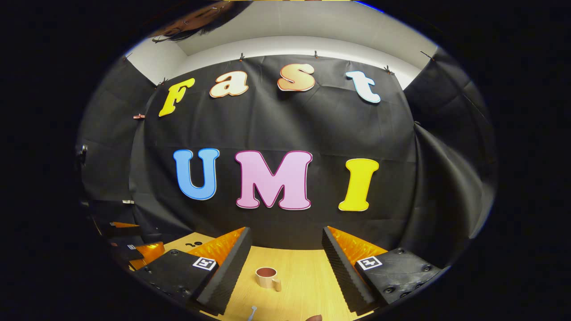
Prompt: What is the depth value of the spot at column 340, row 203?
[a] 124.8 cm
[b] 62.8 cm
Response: b

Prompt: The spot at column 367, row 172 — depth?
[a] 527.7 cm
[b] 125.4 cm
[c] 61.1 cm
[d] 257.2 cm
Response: c

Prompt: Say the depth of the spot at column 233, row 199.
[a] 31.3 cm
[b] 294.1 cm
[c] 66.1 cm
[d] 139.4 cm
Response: c

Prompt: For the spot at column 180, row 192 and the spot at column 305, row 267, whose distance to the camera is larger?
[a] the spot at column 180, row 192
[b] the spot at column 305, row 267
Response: a

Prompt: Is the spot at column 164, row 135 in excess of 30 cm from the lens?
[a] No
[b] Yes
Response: b

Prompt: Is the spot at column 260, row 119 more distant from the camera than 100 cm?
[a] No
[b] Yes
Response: a

